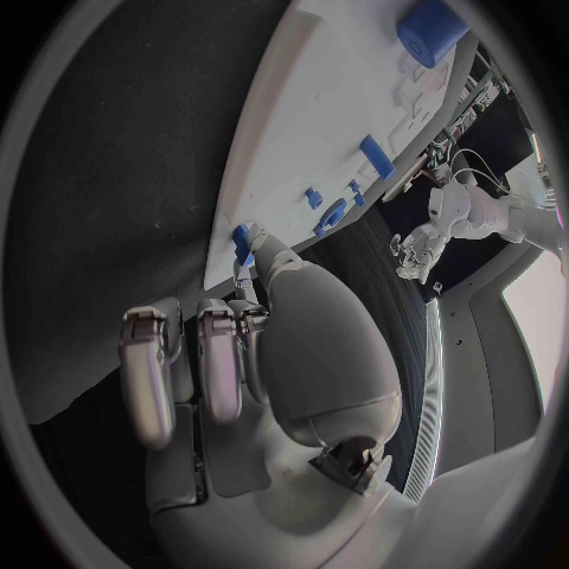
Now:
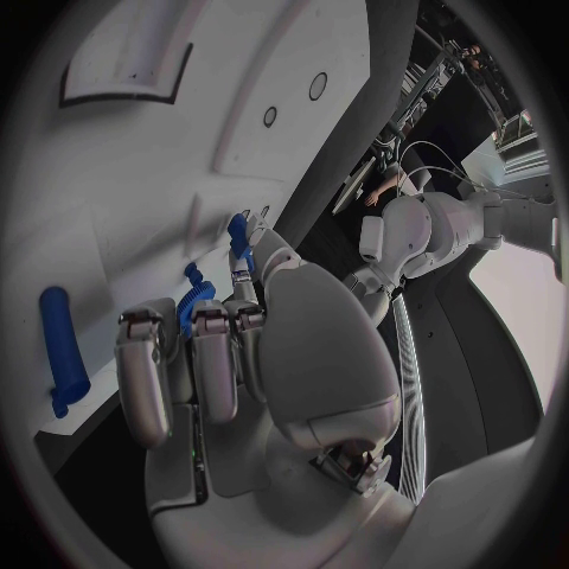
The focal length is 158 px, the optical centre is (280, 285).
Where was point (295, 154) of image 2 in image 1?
[403, 143]
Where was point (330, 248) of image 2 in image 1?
[375, 235]
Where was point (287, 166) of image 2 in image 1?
[399, 148]
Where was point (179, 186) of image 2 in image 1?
[382, 137]
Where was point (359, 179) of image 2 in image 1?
[409, 173]
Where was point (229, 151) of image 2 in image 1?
[397, 133]
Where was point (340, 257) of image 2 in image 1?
[384, 246]
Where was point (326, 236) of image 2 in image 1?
[372, 223]
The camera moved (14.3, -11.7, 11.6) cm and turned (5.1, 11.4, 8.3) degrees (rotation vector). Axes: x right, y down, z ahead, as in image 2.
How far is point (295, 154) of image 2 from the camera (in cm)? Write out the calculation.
Same point in image 1: (403, 143)
Lens distortion: too large to triangulate
Depth by eye ≈ 14.7 cm
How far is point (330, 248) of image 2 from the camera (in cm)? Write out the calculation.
Same point in image 1: (375, 235)
Lens distortion: too large to triangulate
Depth by eye ≈ 189.6 cm
